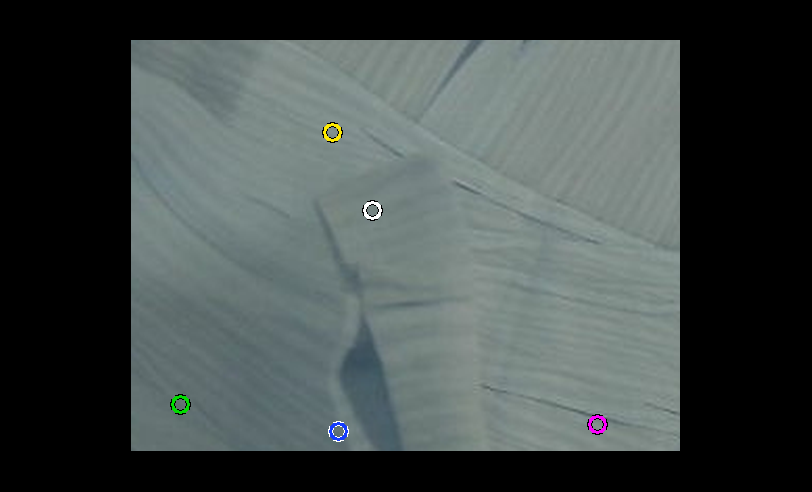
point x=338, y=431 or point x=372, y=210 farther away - point x=338, y=431
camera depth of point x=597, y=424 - 34 cm
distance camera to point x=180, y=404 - 27 cm
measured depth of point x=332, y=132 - 29 cm
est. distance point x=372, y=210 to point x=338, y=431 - 9 cm
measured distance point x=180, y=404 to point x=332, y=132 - 9 cm
